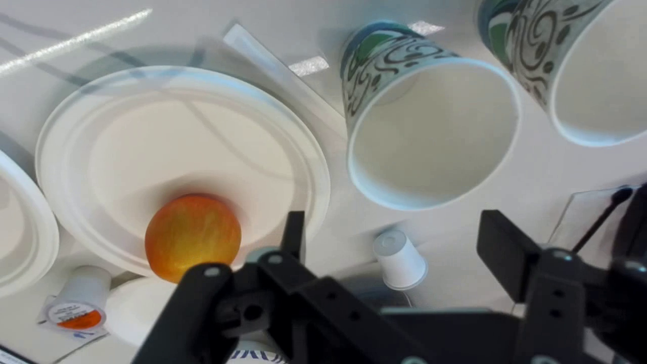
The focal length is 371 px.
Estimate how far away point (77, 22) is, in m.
0.227
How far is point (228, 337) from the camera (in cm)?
11.2
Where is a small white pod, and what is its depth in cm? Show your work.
Location: (402, 260)
Edge pixels: (378, 236), (416, 285)
Apparent size = √((416 - 378)² + (285 - 236)²) = 62 px
Real size ≈ 6.1 cm
Depth = focal length × real size / apparent size = 371 × 6.1 / 62 = 36.5 cm
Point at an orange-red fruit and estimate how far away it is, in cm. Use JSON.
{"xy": [192, 238], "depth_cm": 28.8}
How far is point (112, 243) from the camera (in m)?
0.335
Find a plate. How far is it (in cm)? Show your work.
Location: (126, 136)
Edge pixels: (46, 197), (307, 127)
Apparent size = √((307 - 46)² + (197 - 127)²) = 270 px
Real size ≈ 20.9 cm
Depth = focal length × real size / apparent size = 371 × 20.9 / 270 = 28.7 cm
